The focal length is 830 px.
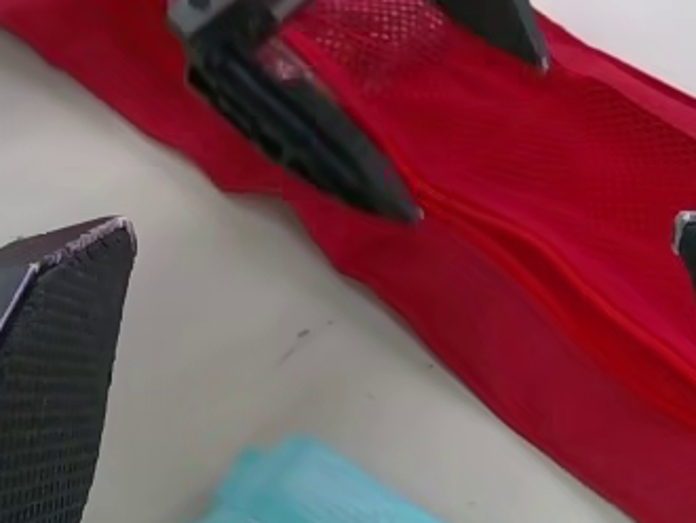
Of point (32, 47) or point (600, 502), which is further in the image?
point (32, 47)

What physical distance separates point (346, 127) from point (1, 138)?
131 mm

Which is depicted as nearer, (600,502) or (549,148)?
(600,502)

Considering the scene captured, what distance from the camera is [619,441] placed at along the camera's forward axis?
0.226m

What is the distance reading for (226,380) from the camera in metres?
0.228

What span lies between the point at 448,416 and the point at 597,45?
0.211 metres

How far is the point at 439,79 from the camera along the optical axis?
0.316 m

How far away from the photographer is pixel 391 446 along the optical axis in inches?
8.71

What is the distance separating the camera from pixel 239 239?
263 millimetres

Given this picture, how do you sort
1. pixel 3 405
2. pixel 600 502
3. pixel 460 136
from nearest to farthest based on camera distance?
1. pixel 3 405
2. pixel 600 502
3. pixel 460 136

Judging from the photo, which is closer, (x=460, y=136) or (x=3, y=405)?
(x=3, y=405)

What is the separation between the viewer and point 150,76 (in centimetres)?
30.4

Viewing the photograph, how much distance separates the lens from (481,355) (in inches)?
9.50

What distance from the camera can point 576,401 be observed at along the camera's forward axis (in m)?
0.233

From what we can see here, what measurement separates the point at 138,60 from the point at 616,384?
205mm

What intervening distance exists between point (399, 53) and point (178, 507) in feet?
0.639

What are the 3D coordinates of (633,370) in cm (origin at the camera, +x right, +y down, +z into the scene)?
(8.2, 3.1, 24.4)

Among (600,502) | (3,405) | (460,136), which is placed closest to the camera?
(3,405)

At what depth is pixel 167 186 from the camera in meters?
0.275

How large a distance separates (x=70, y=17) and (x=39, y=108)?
5.0 centimetres

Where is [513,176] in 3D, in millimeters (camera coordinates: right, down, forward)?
(58, -31, 292)

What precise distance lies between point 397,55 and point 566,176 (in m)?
0.081

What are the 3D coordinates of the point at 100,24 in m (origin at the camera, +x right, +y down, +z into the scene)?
(-0.099, -0.095, 0.319)
